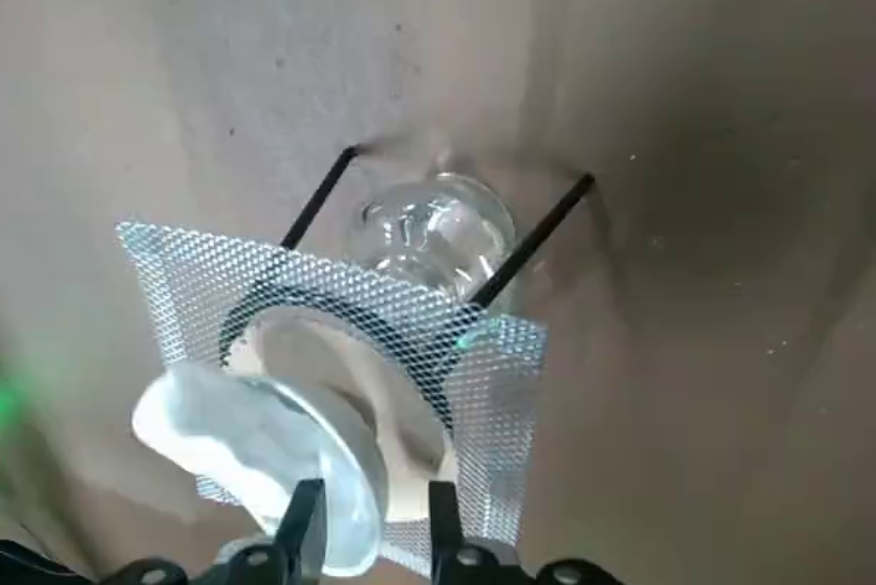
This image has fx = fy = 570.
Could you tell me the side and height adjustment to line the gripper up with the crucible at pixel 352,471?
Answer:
0.7 centimeters left; 1.1 centimeters up
